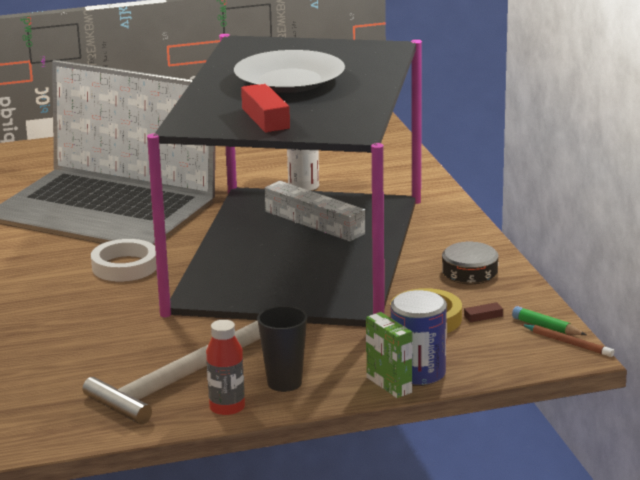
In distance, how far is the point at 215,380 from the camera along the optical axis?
2.134m

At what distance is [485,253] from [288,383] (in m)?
0.450

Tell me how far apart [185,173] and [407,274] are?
1.560 feet

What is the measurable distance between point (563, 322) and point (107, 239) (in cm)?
75.5

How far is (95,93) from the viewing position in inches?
110.81

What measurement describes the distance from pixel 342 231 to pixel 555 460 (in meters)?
0.848

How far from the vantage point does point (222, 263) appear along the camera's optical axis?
8.325 ft

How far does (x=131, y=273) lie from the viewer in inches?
98.91

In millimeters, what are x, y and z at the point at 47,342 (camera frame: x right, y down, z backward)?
(-387, 145, -2344)

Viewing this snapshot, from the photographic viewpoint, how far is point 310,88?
8.008ft

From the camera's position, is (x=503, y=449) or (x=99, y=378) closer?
(x=99, y=378)

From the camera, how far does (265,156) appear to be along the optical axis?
295.8 centimetres

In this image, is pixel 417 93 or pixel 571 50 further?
pixel 571 50

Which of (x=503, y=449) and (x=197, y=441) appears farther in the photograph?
(x=503, y=449)

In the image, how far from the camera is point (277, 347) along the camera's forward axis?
2167 millimetres

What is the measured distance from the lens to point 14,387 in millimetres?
2230

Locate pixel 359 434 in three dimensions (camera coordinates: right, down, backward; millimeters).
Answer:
(79, 388, -3295)

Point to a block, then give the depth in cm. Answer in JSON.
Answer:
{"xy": [483, 312], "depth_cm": 236.9}
